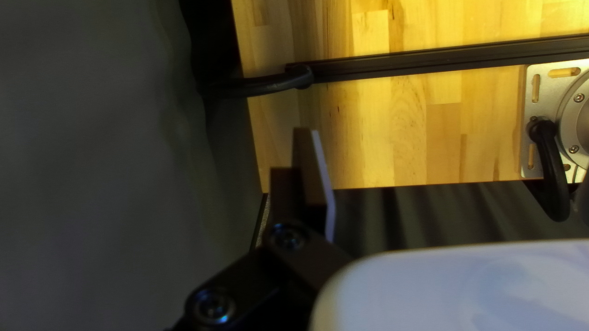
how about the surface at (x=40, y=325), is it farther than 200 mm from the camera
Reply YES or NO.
YES
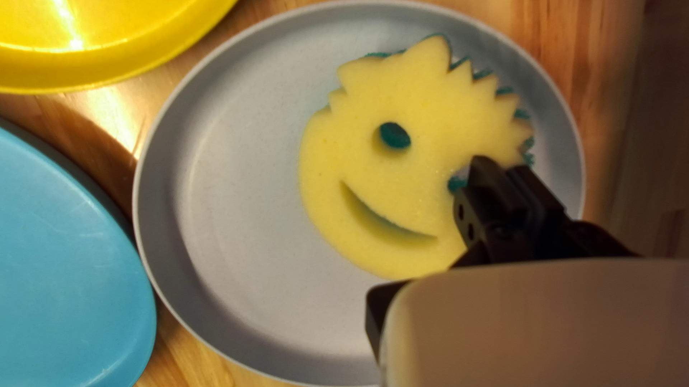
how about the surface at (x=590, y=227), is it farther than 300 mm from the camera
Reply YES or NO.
NO
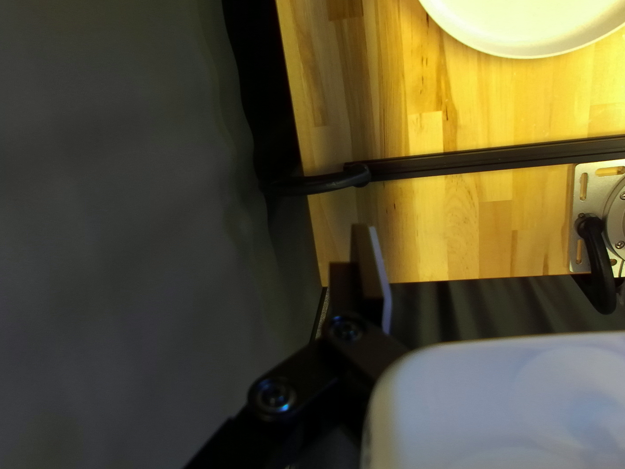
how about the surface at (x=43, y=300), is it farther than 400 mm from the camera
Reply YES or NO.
NO
